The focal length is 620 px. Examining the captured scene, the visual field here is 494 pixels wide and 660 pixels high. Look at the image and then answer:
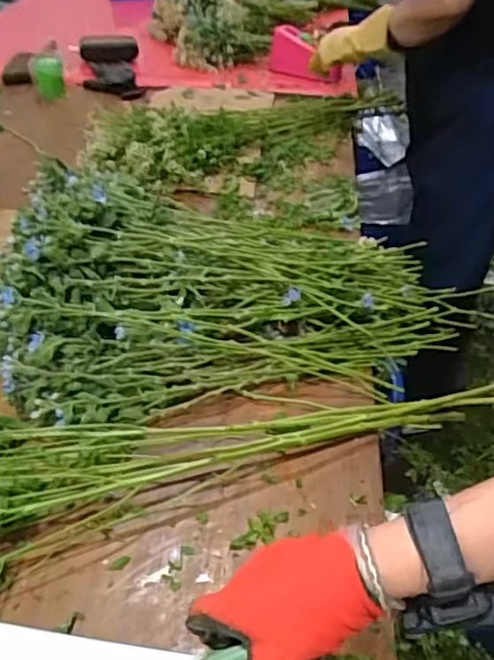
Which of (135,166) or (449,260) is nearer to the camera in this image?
(135,166)

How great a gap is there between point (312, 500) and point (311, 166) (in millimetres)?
836

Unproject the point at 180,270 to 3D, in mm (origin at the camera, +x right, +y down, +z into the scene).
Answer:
(-85, -74, 797)

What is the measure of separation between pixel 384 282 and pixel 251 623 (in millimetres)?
582

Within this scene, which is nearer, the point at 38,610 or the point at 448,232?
the point at 38,610

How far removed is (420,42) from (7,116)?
975 mm

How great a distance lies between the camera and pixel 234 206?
1.14 m

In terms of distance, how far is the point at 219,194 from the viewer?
45.80 inches

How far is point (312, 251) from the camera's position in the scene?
92.9cm

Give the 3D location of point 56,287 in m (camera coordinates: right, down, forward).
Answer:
(-0.217, -0.048, 0.716)

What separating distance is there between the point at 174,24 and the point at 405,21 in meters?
0.85

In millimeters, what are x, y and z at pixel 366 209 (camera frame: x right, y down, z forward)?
(385, -384, 2023)

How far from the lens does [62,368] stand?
69.5cm

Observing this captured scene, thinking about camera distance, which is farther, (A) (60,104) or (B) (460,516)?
(A) (60,104)

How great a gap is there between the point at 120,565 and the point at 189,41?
5.035ft

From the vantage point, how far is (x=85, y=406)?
2.219 feet

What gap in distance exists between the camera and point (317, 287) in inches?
32.51

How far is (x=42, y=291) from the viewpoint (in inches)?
27.97

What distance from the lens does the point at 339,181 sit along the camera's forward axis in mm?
1228

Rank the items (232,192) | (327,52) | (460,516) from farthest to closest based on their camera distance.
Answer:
(327,52)
(232,192)
(460,516)

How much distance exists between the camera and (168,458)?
2.105 feet

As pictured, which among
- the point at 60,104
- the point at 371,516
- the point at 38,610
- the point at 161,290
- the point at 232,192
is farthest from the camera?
the point at 60,104

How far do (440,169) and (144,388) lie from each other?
1103 mm
